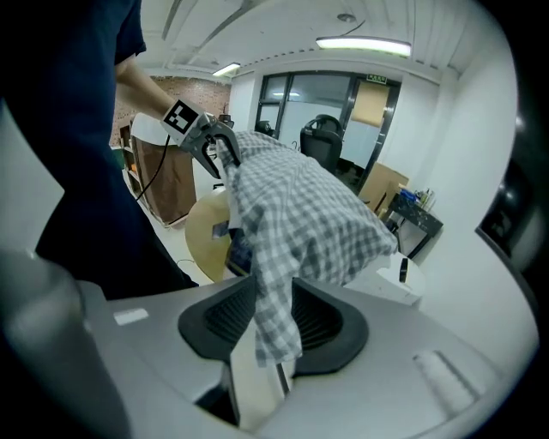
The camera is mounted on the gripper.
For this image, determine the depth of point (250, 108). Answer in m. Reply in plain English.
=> Relative to the camera, point (250, 108) sits at a depth of 3.130 m.
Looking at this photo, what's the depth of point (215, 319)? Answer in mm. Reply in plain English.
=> The estimated depth of point (215, 319) from the camera is 61 mm.
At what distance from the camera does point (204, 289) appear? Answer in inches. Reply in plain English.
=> The distance from the camera to point (204, 289) is 3.0 in.
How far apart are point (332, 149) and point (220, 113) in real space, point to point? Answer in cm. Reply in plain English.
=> The estimated distance from point (220, 113) to point (332, 149) is 481.5 cm.
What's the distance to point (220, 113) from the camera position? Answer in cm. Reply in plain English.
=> Point (220, 113) has a depth from the camera of 359.5 cm.
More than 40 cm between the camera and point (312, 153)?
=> Yes
